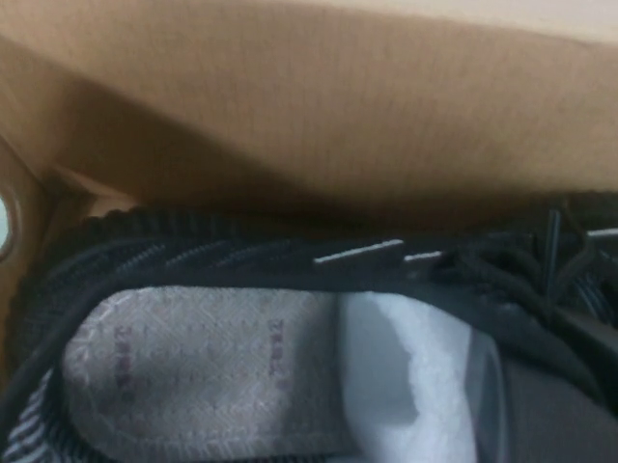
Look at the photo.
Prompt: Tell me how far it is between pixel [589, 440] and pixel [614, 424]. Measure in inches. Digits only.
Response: 0.3

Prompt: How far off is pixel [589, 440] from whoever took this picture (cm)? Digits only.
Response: 6.5

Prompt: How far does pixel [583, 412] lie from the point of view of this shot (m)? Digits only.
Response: 0.073

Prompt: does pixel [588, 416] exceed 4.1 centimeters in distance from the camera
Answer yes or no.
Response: Yes.

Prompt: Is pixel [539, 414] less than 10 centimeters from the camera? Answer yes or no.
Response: Yes.

